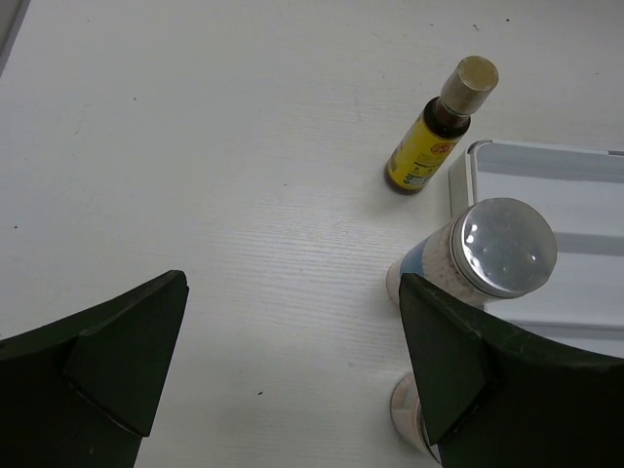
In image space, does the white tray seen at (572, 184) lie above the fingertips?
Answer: yes
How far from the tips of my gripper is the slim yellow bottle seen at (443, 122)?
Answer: 19.2 cm
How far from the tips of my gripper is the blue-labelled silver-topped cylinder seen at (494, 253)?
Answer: 12.5 cm
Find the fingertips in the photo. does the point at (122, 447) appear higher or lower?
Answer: lower
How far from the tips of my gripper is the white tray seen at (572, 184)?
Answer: 37.4 cm
